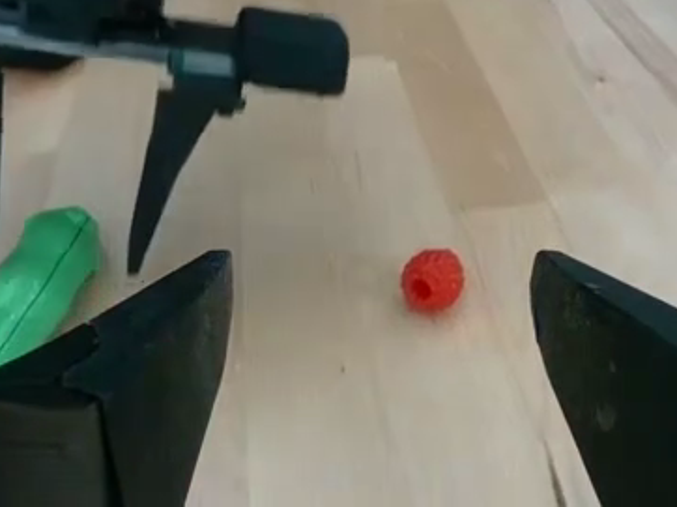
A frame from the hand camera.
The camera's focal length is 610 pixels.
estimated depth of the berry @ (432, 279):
230 millimetres.
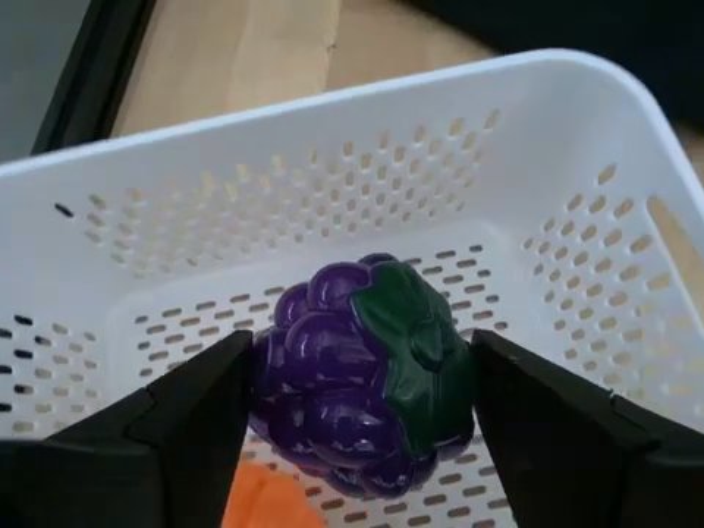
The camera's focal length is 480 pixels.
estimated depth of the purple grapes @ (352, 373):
85 millimetres.
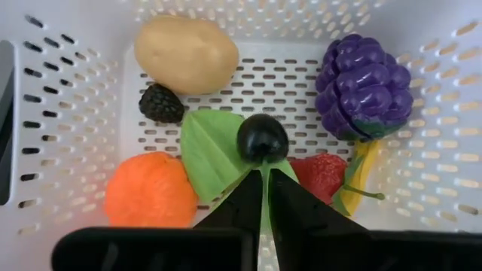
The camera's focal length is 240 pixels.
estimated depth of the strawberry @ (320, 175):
139 millimetres.
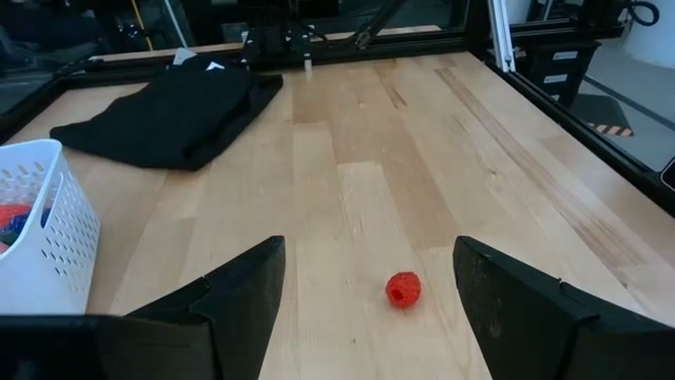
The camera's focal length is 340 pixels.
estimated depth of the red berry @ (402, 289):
232 millimetres.
